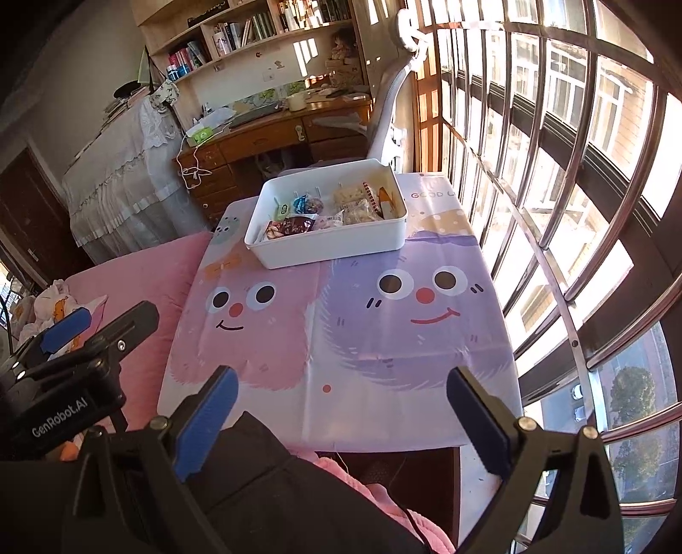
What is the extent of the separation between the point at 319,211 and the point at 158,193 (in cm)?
132.8

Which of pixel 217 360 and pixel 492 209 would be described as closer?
pixel 217 360

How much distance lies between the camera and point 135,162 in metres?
1.092

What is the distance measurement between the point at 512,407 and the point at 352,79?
162.6 cm

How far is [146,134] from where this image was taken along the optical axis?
1010mm

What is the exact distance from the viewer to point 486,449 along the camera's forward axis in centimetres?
7.1

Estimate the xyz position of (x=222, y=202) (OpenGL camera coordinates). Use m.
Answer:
(-0.753, 0.573, -1.456)

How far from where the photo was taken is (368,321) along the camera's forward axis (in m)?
0.423

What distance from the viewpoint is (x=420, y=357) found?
0.371m

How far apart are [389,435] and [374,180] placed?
0.556m

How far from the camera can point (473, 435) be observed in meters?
0.082

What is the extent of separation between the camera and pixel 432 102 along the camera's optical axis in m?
0.722

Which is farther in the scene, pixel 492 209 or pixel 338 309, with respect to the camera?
pixel 492 209

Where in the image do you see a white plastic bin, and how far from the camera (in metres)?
(333, 247), 0.479 metres

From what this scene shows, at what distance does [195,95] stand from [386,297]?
1.902m

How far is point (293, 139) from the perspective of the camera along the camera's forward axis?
113.4cm

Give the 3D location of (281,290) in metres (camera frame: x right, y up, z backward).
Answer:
(-0.116, 0.006, -0.495)

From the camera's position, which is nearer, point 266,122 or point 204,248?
point 204,248
